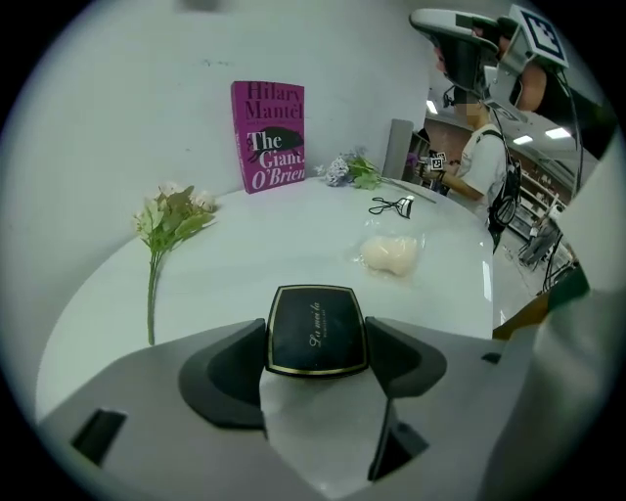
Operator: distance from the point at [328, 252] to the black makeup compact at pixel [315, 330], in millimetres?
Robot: About 93 millimetres.
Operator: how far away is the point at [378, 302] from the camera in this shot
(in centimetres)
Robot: I'd estimate 12.3 centimetres.
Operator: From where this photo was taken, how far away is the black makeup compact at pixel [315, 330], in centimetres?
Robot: I'd say 9.8 centimetres.
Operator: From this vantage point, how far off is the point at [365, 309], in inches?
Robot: Looks like 4.6 inches.
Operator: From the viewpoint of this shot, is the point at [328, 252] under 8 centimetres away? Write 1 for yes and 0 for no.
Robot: 0
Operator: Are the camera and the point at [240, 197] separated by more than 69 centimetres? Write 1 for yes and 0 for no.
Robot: 0
